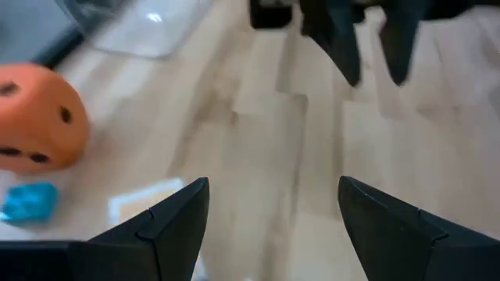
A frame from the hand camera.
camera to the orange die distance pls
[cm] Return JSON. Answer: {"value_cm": 22.8}
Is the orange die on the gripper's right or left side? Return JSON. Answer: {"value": "left"}
